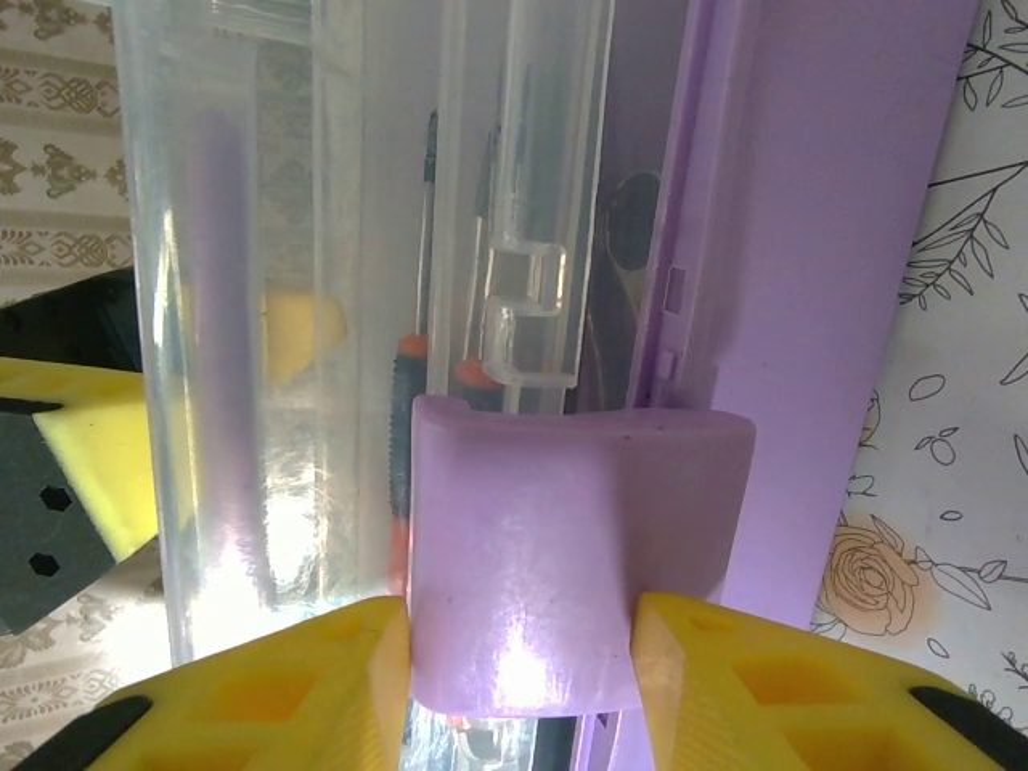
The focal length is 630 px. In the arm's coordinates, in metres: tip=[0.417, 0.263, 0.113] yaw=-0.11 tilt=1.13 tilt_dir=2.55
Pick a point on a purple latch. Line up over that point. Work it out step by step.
Purple latch: pixel (579, 546)
Going straight down, the gripper lands at: (526, 623)
Gap right in the picture ≈ 0.010 m
Gap up in the picture ≈ 0.014 m
Picture right, in the arm's axes = (cos(yaw), sin(yaw)) = (cos(-0.11), sin(-0.11)) = (0.994, -0.110)
Picture up, in the arm's axes = (-sin(yaw), cos(yaw)) = (0.110, 0.994)
Move = gap right × picture right + gap up × picture up = 0.010 × (0.994, -0.110) + 0.014 × (0.110, 0.994) = (0.011, 0.013) m
Goal = tip + move = (0.417, 0.263) + (0.011, 0.013) = (0.428, 0.276) m
Length of the move = √(0.011² + 0.013²) = 0.017 m
Already lined up (within 0.02 m)? 0.017 < 0.02, so yes
